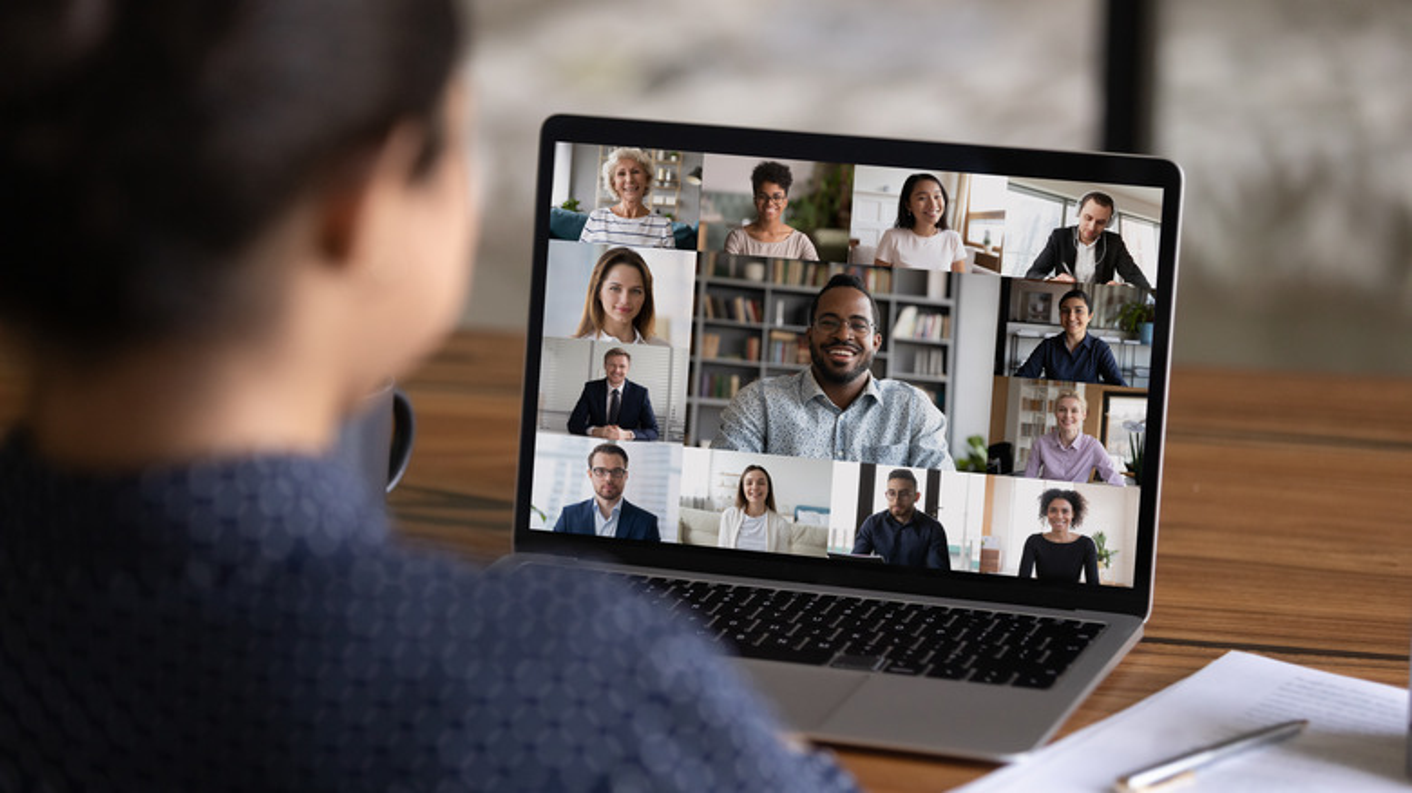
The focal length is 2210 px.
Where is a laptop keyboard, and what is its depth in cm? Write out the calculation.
Location: (875, 630)
Opposite edges: (618, 576), (1078, 656)
Size in the image = sqrt((1078 - 618)^2 + (656 - 576)^2) = 467 px
Physical size ≈ 21.1 cm
Depth = focal length * physical size / size in the image = 2210 * 21.1 / 467 = 99.9 cm
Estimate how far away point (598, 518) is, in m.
1.101
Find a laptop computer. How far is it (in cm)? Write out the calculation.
Location: (857, 486)
Opposite edges: (536, 219), (1150, 594)
Size in the image = sqrt((1150 - 536)^2 + (594 - 219)^2) = 719 px
Physical size ≈ 34.7 cm
Depth = focal length * physical size / size in the image = 2210 * 34.7 / 719 = 106.7 cm
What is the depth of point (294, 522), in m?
0.680
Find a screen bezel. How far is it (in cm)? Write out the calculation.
Location: (862, 154)
Opposite edges: (531, 301), (1166, 399)
Size in the image = sqrt((1166 - 531)^2 + (399 - 301)^2) = 643 px
Physical size ≈ 31.3 cm
Depth = focal length * physical size / size in the image = 2210 * 31.3 / 643 = 107.6 cm
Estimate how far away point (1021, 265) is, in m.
1.060
